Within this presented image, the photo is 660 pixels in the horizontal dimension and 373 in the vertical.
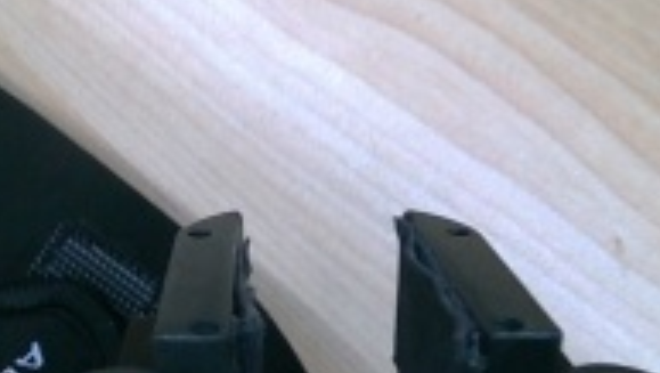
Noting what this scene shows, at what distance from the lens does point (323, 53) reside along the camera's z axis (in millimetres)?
196

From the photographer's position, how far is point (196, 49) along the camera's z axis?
193 mm

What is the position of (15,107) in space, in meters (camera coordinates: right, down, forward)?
(-0.071, -0.018, 0.162)

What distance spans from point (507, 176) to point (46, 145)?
4.33 inches

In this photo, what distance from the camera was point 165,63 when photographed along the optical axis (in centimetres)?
19.0

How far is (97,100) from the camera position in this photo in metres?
0.184

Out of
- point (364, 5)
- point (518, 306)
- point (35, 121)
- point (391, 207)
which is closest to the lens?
point (518, 306)

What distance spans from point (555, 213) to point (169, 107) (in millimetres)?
99

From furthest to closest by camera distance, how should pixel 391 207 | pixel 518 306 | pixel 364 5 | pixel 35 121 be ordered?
pixel 364 5, pixel 391 207, pixel 35 121, pixel 518 306

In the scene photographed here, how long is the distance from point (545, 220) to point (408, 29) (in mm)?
61

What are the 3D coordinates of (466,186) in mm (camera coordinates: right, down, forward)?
(33, 0, 187)

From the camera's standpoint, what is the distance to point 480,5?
207 mm

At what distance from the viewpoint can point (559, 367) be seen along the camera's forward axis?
0.075 m

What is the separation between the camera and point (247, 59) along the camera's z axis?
0.634ft

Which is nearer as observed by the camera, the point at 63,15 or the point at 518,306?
the point at 518,306

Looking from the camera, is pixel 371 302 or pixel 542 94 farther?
pixel 542 94

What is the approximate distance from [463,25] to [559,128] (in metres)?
0.037

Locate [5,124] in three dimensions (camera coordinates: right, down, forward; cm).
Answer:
(-7.2, -1.4, 15.9)

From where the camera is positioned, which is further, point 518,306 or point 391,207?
point 391,207

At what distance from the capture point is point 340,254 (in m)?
0.177

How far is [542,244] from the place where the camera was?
0.183 m

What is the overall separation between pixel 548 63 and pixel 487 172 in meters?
0.037

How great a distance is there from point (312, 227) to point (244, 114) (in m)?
0.034
